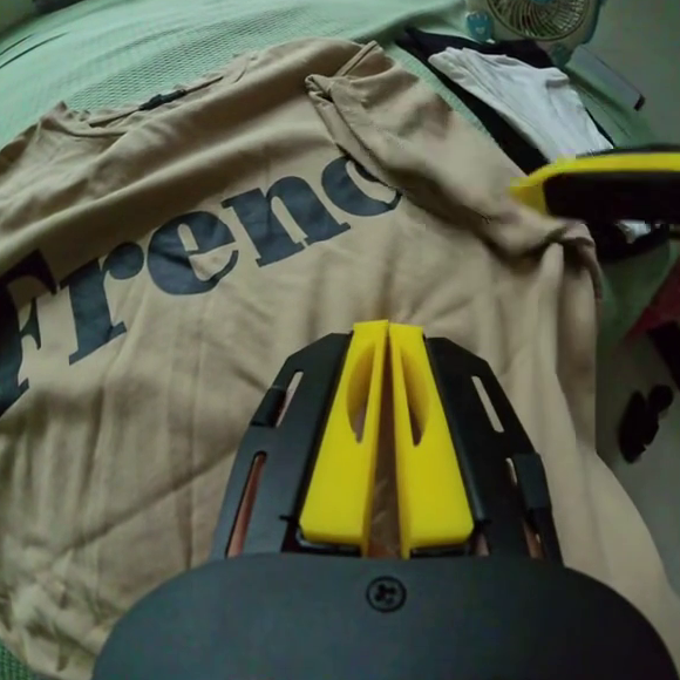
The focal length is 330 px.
- the spot at pixel (175, 406) camera distance (inches): 6.9
- further back: the spot at pixel (284, 217) or the spot at pixel (210, 422): spot at pixel (284, 217)
- the spot at pixel (491, 262) camera range (inches): 9.4
- the spot at pixel (399, 213) depth (inches): 9.9
- range the spot at pixel (184, 306) to the spot at pixel (284, 217) (inches): 3.9
- the spot at pixel (184, 306) depth from viewpoint (inches): 7.9
- distance camera to the spot at pixel (521, 331) (inches): 8.7
